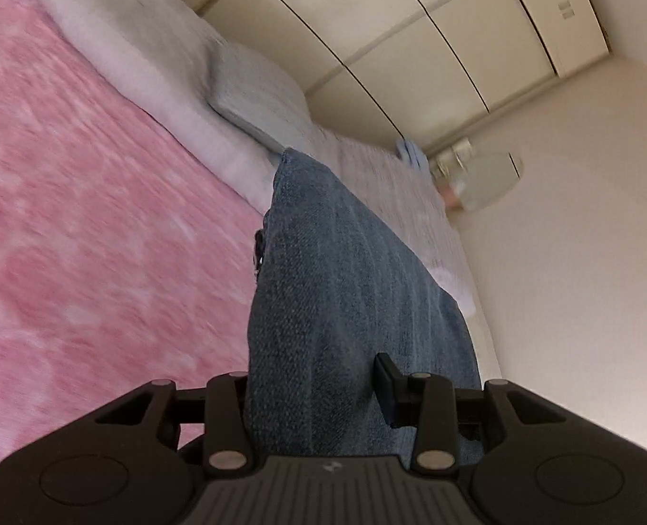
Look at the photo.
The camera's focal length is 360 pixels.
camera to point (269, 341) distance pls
9.5 cm
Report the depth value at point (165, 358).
53.2 cm
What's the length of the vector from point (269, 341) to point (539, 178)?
209.3 cm
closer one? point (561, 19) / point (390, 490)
point (390, 490)
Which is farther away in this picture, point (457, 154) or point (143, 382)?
point (457, 154)
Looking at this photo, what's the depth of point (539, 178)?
171.4 cm
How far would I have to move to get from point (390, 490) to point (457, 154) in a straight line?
243.3 cm
